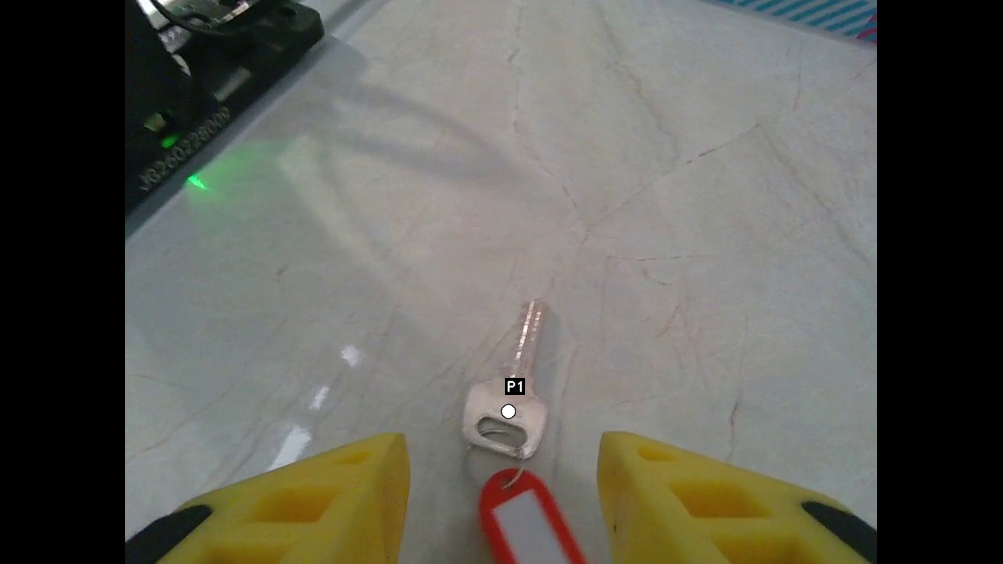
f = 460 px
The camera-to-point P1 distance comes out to 5 inches.
